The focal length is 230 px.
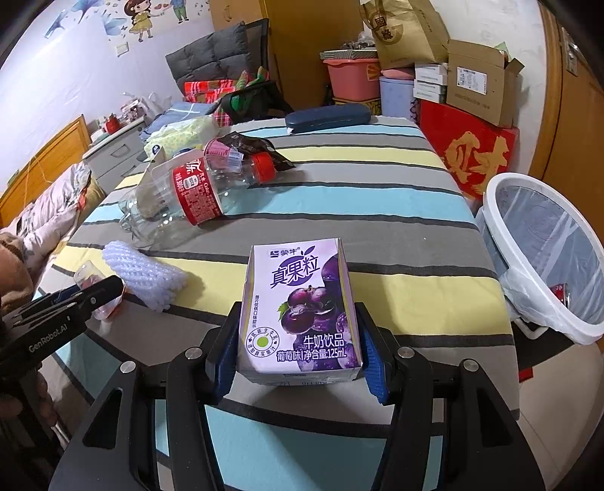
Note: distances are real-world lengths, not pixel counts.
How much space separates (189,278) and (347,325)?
0.129m

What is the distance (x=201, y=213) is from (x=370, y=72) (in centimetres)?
96.9

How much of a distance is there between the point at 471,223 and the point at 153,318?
26.8 centimetres

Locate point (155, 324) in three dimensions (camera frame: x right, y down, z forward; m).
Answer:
(-0.102, 0.054, 0.141)

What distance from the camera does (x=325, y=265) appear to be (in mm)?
110

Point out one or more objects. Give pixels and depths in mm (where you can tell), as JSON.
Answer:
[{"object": "blue case", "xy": [326, 117], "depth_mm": 326}, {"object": "purple grape milk carton", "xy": [298, 306], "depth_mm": 97}, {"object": "table", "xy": [377, 178], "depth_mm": 220}, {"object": "dark wrapper", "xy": [245, 145], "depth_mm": 205}, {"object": "plastic liner", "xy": [547, 257]}]

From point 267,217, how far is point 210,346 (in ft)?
0.454

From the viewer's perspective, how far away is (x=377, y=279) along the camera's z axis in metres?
0.142

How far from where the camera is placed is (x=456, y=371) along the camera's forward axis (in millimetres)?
63

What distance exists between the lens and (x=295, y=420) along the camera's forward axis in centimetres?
9.2

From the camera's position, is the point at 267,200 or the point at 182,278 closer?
the point at 182,278

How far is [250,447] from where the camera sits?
3.28 inches

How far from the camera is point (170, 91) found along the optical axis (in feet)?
3.478

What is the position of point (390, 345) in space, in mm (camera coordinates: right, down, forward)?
(36, 36, 79)

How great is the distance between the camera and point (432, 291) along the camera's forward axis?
0.127m

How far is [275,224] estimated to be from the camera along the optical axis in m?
0.193

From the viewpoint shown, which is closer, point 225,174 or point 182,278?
point 182,278

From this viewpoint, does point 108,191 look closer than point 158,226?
No
